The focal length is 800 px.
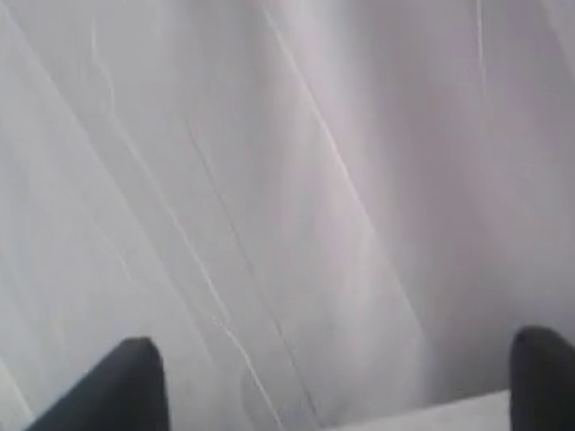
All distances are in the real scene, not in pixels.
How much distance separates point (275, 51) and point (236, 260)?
24.0 centimetres

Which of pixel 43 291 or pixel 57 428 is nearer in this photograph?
pixel 57 428

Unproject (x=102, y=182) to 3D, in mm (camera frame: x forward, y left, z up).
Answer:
(936, 213, 39)

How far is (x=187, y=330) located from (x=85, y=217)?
17.8 cm

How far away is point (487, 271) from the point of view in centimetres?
82.0

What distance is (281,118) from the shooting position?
2.769ft

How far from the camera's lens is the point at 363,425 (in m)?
0.819

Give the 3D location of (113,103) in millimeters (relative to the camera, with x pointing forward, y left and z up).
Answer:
(902, 193, 125)

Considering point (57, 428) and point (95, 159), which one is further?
point (95, 159)

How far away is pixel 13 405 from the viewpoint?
107.3 cm

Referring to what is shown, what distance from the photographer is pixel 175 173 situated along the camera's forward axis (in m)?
0.903

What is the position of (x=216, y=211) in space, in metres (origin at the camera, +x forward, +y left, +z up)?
(0.901, 0.079, 0.005)

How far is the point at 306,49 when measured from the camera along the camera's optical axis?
815 mm

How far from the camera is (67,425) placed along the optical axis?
0.095 m

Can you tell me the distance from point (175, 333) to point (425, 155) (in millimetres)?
373

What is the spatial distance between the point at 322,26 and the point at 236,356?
1.294 feet

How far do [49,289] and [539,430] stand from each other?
0.954 meters

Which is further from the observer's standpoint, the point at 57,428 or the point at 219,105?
the point at 219,105

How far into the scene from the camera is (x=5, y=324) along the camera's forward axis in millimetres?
1038

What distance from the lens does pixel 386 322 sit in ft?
2.868

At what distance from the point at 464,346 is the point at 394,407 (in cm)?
11.2
